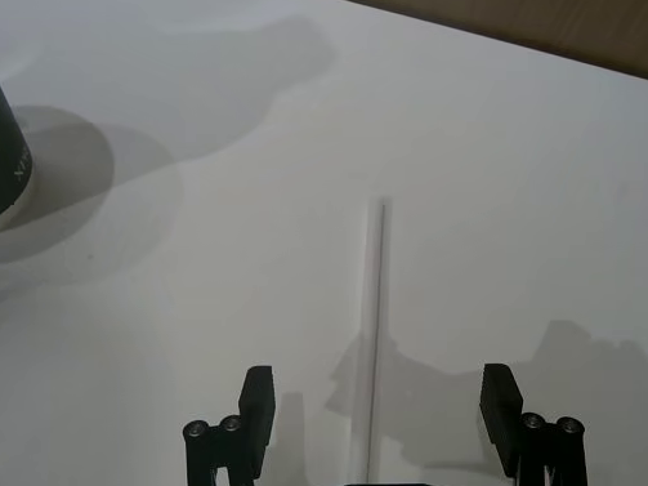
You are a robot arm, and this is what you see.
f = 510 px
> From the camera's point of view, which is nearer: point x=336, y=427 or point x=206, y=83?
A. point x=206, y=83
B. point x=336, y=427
B
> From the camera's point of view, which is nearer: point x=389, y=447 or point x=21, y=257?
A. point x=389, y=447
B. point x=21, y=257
A
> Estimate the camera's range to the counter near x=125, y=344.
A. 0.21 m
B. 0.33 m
A
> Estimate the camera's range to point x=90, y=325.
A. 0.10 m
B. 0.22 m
B
